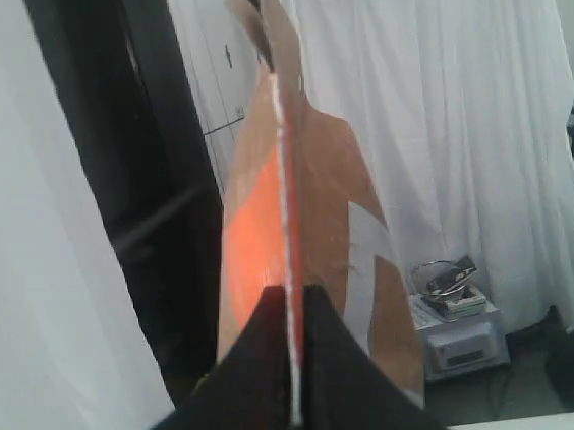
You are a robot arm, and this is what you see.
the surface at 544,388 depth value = 6.2 feet
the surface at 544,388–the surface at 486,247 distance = 1.8 feet
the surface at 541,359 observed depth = 6.7 feet
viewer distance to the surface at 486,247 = 6.8 feet
